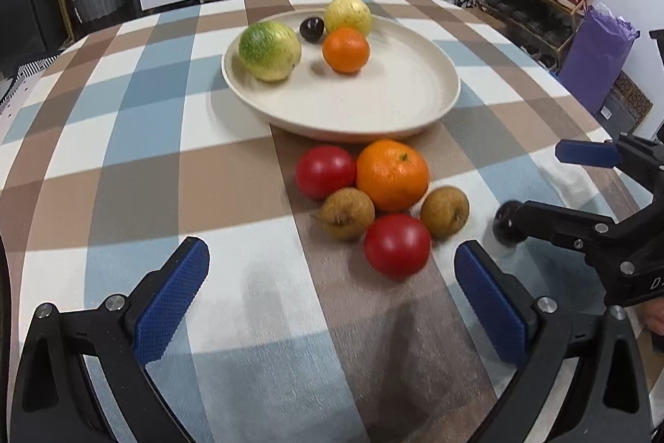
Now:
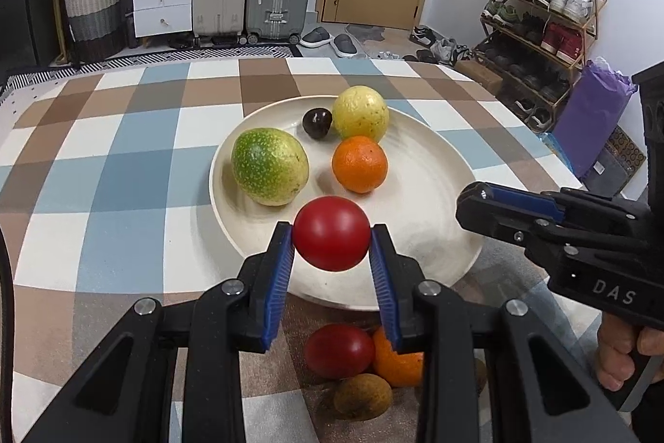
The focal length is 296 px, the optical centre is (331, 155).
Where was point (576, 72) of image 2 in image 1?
[578, 18]
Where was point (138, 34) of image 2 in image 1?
[144, 7]
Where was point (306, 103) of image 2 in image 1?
[302, 15]
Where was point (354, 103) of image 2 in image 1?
[340, 7]
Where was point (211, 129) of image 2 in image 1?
[222, 44]
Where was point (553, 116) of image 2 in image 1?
[558, 62]
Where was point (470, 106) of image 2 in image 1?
[457, 26]
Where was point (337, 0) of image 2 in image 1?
out of view
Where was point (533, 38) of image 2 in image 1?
out of view
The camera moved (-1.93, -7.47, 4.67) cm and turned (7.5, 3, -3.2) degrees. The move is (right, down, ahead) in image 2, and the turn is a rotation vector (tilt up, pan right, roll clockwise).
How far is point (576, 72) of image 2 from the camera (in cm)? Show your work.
Match in image 1: (578, 18)
Lens distortion: too large to triangulate
Estimated depth ≈ 120.4 cm
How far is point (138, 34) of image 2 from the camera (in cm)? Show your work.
Match in image 1: (144, 7)
Lens distortion: too large to triangulate
Estimated depth ≈ 166.6 cm
